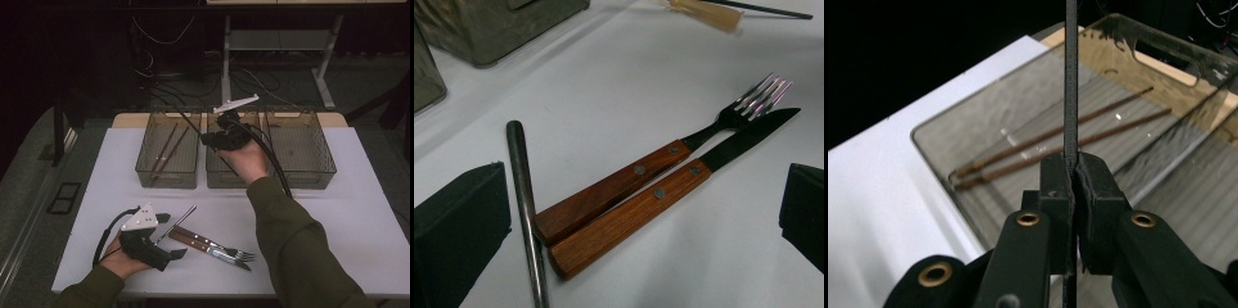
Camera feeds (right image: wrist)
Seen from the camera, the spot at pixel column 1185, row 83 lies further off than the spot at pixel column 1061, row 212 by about 0.217 meters.
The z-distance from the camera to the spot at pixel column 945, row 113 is 0.264 meters.
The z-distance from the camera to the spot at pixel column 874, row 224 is 0.290 meters.
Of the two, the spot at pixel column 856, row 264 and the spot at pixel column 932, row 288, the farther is the spot at pixel column 856, row 264.
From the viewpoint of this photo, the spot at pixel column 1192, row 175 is 0.260 meters away.
